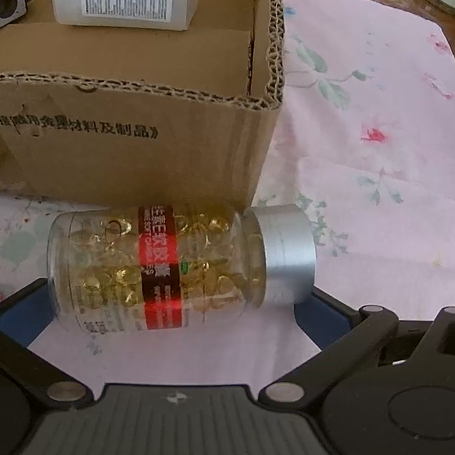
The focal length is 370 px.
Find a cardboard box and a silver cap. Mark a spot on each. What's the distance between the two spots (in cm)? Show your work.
Cardboard box: pixel (38, 108), depth ≈ 11.1 cm
Silver cap: pixel (286, 231), depth ≈ 12.2 cm
Gap in the image plane ≈ 9.1 cm
Depth gap = 12.2 − 11.1 = 1.1 cm
Distance = √(gap in the image plane² + depth gap²) = √(9.1² + 1.1²) = 9.2 cm
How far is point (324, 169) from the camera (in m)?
0.184
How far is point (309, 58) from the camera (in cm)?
23.0
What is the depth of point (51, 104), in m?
0.108
